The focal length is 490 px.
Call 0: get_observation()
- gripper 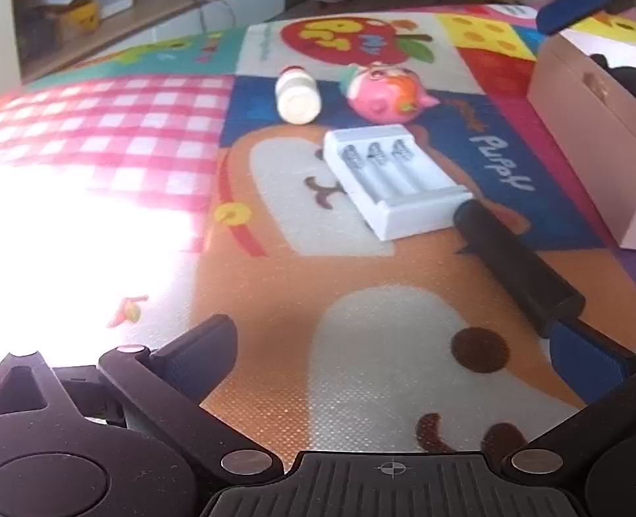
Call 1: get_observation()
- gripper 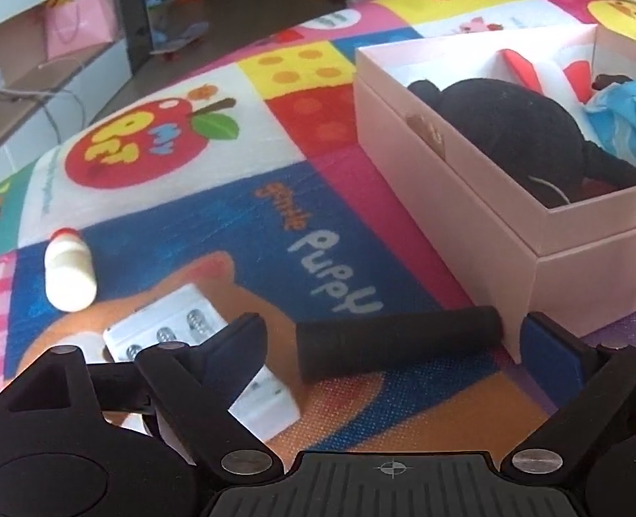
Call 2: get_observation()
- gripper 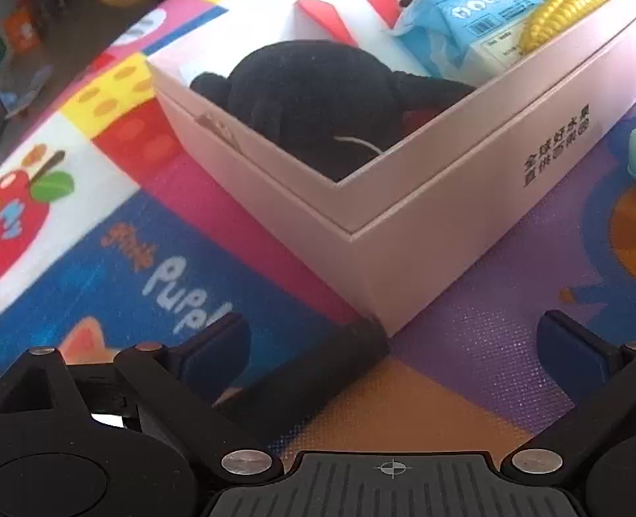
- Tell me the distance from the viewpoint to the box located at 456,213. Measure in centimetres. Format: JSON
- {"result_cm": 15.4}
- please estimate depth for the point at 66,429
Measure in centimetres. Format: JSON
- {"result_cm": 6.8}
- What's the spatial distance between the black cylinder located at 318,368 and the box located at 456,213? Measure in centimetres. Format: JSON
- {"result_cm": 6.6}
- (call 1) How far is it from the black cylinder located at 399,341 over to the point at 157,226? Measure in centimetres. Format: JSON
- {"result_cm": 16.5}
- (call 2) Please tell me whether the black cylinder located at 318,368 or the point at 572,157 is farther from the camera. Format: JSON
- {"result": "point at 572,157"}
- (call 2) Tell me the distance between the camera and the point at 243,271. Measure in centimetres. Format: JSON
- {"result_cm": 21.5}
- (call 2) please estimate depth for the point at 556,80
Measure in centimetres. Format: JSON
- {"result_cm": 15.4}
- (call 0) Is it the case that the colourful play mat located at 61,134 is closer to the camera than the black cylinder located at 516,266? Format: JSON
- {"result": false}
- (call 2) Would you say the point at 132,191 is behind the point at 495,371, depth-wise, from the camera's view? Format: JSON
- {"result": true}
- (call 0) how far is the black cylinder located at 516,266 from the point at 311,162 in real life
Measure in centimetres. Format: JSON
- {"result_cm": 12.6}
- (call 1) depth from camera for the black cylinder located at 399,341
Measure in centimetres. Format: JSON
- {"result_cm": 17.1}
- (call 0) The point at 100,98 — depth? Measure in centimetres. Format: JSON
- {"result_cm": 30.3}
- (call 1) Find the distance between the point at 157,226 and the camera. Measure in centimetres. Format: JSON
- {"result_cm": 27.3}
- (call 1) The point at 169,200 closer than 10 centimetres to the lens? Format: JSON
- {"result": false}
